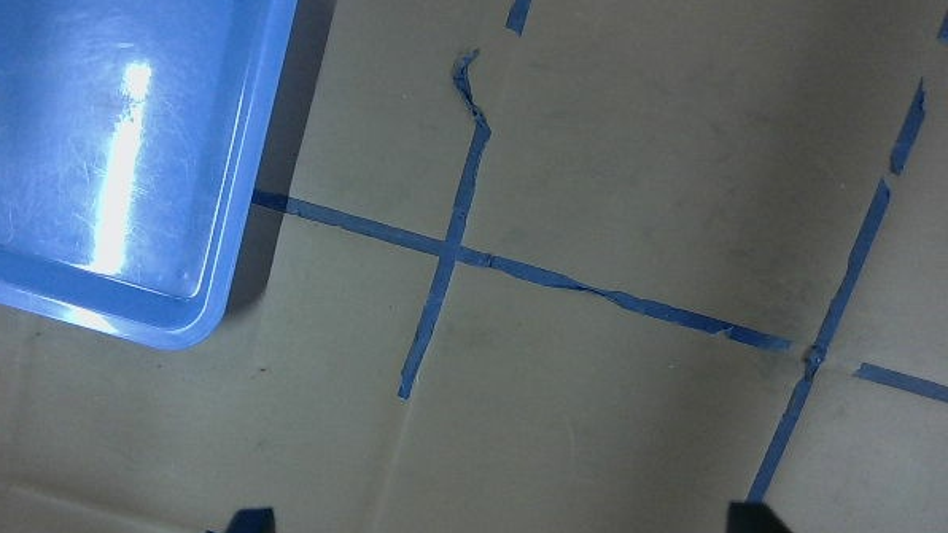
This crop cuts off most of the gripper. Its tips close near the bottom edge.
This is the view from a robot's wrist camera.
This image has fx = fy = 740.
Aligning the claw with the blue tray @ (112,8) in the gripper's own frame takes 20 cm to the left and 17 cm up.
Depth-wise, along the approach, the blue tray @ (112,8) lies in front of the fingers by 29 cm.
